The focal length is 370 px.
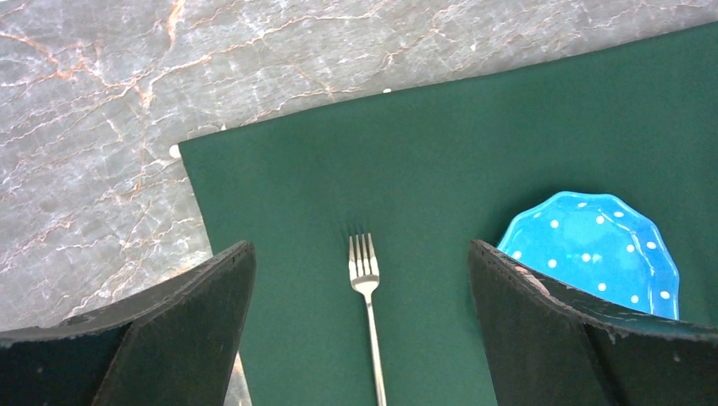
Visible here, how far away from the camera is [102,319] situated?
0.076 meters

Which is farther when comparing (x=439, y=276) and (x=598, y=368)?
(x=439, y=276)

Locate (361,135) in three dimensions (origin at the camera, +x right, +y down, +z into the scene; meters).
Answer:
(-0.004, -0.063, 0.336)

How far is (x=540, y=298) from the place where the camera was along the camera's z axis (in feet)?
0.291

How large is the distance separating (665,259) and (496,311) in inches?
13.49

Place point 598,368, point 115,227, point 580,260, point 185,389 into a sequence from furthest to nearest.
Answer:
point 580,260 → point 115,227 → point 185,389 → point 598,368

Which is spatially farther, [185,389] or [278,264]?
[278,264]

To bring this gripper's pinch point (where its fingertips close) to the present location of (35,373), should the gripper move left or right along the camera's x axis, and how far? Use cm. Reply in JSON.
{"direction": "left", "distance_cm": 4.4}

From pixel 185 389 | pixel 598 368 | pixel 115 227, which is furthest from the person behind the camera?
pixel 115 227

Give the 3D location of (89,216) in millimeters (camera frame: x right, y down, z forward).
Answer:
(-248, 11, 327)

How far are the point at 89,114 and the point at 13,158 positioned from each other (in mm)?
74

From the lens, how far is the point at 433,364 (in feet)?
1.142

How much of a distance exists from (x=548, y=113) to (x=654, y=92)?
0.121 metres

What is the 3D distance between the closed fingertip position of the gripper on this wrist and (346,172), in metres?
0.196

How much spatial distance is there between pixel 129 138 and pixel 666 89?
531 mm

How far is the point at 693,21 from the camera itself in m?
0.386

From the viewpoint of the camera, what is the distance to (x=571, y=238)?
356mm

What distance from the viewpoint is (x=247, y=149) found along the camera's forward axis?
32.1 cm

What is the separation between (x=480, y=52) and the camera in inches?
14.29

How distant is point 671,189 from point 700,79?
12.0cm

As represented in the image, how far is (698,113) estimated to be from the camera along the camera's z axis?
0.379m

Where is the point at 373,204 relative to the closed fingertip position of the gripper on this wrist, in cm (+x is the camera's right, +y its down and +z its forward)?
(1.0, -1.9, 19.3)

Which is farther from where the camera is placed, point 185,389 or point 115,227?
point 115,227

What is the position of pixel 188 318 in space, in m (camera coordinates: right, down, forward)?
(-0.045, 0.029, 0.093)

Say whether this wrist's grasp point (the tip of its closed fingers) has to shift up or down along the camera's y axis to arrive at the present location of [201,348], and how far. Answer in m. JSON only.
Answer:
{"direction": "down", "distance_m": 0.021}

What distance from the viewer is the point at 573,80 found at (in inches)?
14.10

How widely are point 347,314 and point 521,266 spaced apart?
24.9 cm
